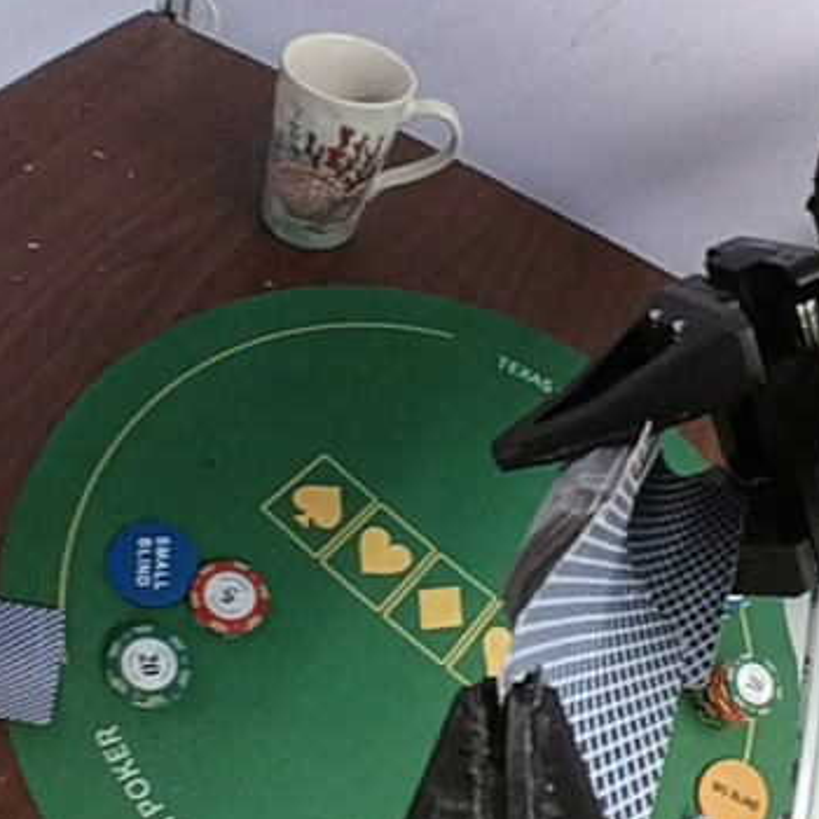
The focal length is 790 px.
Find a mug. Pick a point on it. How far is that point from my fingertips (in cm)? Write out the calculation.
Where the fingertips would meet: at (507, 717), depth ≈ 9.3 cm
Mug: at (342, 139), depth ≈ 49.6 cm
Forward = object depth - fingertip depth = 49.6 - 9.3 = 40.3 cm
Right of the fingertips ≈ -10.3 cm
Down from the fingertips ≈ -16.6 cm
Straight-line distance = sqrt(forward^2 + right^2 + down^2) = sqrt(40.3^2 + (-10.3)^2 + (-16.6)^2) = 44.8 cm
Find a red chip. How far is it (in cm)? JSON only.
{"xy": [228, 597], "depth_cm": 36.6}
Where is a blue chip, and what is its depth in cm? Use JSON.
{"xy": [153, 562], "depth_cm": 36.8}
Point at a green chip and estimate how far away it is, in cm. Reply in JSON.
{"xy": [148, 665], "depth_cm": 32.4}
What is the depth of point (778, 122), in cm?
66.0
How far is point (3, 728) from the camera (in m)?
0.285
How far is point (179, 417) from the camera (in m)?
0.437
